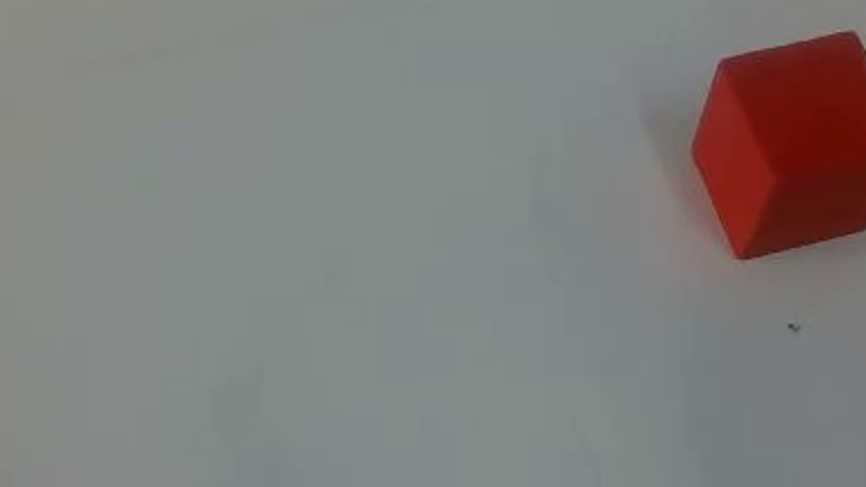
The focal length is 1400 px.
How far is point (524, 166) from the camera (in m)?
0.490
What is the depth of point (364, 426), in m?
0.442
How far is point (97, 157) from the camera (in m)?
0.485
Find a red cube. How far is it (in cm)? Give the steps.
Location: (802, 145)
Edges: (778, 50), (826, 239)
Size in the image = sqrt((826 - 778)^2 + (239 - 50)^2) = 195 px
Actual size ≈ 6.5 cm
Depth = focal length * actual size / size in the image = 1400 * 6.5 / 195 = 46.7 cm
